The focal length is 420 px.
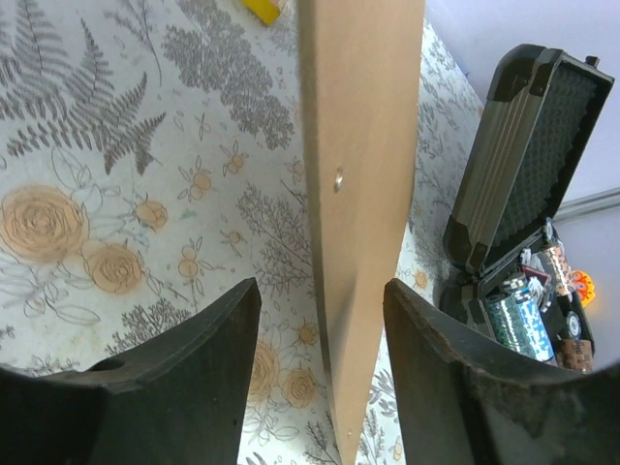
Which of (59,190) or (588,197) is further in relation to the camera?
(588,197)

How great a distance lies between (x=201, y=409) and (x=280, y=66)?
1.117ft

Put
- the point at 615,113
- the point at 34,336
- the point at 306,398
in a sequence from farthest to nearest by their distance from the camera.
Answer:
the point at 615,113, the point at 306,398, the point at 34,336

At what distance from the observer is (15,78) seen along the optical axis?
221 mm

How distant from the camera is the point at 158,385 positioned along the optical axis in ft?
0.20

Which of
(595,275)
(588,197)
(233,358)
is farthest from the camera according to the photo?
(588,197)

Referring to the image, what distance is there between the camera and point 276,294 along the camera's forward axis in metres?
0.30

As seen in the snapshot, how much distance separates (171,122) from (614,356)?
724 mm

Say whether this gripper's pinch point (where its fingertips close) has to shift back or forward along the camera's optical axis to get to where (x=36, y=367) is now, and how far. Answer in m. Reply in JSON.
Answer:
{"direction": "forward", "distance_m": 0.045}

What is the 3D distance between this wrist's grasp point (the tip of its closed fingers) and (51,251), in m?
0.15

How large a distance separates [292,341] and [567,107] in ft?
1.38

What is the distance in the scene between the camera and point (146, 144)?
262 millimetres

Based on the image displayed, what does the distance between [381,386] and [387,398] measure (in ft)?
0.04

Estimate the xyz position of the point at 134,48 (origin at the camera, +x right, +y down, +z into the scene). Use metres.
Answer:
(-0.113, -0.118, 0.273)

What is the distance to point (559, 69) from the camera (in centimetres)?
37.4

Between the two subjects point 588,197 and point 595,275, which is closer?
point 595,275

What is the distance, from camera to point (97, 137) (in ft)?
0.79

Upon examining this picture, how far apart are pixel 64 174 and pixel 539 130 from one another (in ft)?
1.43

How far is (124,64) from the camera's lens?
0.27 meters

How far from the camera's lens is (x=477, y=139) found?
376 millimetres

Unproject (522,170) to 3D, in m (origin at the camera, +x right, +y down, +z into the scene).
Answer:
(0.235, -0.068, 0.455)

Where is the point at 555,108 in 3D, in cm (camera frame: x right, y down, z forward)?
(26.7, -13.5, 44.5)

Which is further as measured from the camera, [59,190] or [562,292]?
[562,292]

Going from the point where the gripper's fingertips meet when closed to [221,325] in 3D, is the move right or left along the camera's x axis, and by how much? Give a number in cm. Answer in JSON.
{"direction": "left", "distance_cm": 2.5}

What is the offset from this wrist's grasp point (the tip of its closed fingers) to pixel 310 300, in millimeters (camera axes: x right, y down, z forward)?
(-3, 32, 172)

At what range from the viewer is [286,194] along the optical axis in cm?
33.3

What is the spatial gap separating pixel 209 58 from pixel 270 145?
78 mm
